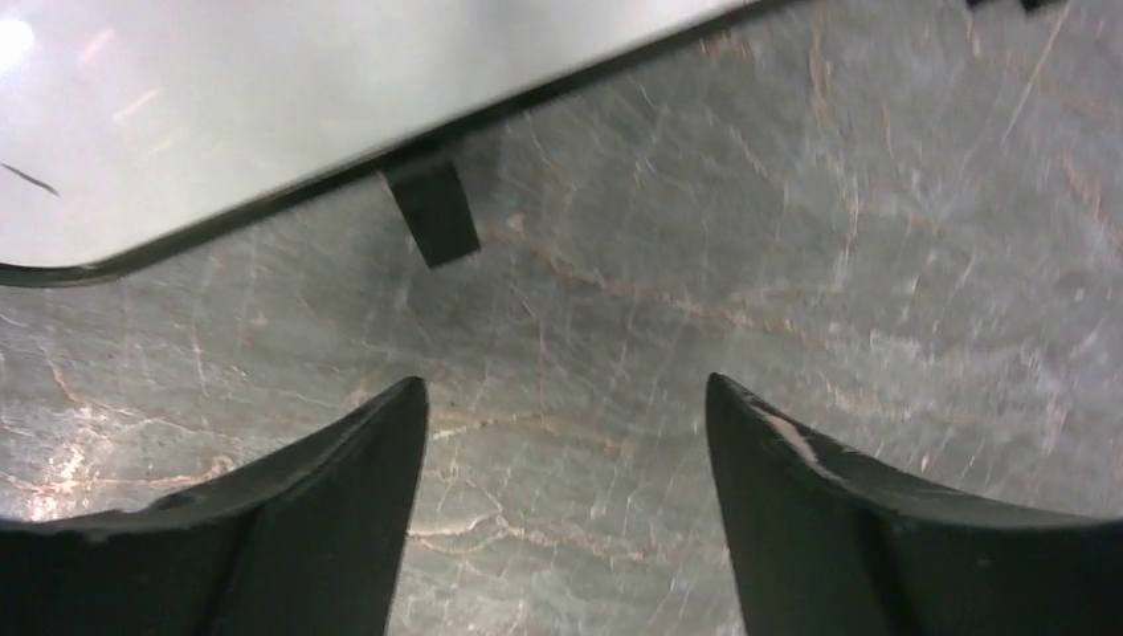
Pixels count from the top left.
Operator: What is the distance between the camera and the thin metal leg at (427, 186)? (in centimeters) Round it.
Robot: ~11 centimetres
